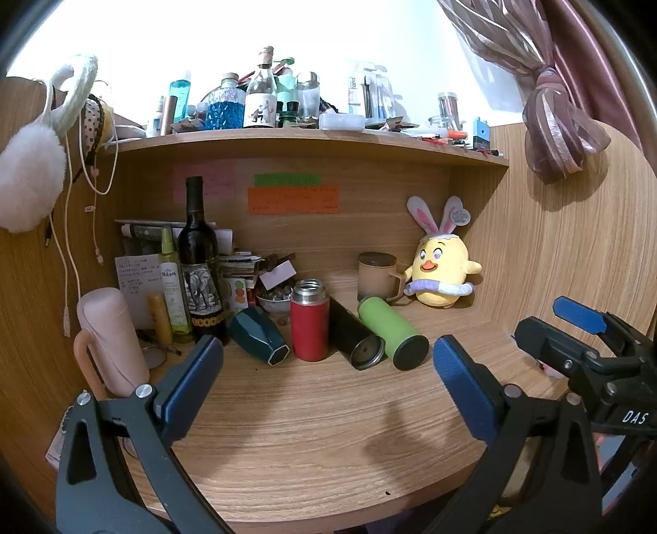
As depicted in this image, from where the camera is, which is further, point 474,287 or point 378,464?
point 474,287

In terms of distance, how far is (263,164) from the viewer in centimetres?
51.5

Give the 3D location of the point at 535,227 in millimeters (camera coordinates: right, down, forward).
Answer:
(406, -75, 367)

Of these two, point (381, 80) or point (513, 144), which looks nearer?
point (513, 144)

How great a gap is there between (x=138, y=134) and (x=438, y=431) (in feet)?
2.08

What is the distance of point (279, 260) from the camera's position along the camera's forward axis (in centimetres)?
53.3

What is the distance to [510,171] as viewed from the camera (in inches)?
16.09

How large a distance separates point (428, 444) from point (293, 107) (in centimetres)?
55.1

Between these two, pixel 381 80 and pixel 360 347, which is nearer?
pixel 360 347

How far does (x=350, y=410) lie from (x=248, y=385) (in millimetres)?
152

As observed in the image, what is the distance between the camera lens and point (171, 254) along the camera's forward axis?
0.37 m

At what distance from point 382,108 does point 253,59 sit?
33.8 centimetres

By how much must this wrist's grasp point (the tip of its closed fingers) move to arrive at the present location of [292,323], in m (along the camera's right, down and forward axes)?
(-0.055, 0.054, 0.253)

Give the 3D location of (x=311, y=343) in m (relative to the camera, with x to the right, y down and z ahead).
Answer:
(-0.027, 0.121, 0.382)

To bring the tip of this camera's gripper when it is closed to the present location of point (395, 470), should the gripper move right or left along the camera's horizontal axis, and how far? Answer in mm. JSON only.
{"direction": "right", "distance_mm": 71}

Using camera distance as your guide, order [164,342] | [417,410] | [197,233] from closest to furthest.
[417,410] → [197,233] → [164,342]

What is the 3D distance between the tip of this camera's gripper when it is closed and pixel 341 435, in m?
0.21

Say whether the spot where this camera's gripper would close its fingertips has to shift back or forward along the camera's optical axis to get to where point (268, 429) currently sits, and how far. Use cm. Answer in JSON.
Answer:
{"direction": "forward", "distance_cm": 12.3}

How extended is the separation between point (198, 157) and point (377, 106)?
0.41 metres

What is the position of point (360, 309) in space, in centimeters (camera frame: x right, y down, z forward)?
(6.4, 8.6, 49.4)

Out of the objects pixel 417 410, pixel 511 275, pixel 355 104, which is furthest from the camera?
pixel 355 104

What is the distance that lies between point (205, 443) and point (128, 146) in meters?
0.42

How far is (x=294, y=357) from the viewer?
0.41 metres

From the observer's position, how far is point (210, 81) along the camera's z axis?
42.8 cm

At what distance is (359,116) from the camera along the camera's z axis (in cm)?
30.2

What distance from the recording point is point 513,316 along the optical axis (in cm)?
43.3

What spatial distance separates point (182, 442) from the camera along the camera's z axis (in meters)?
0.21
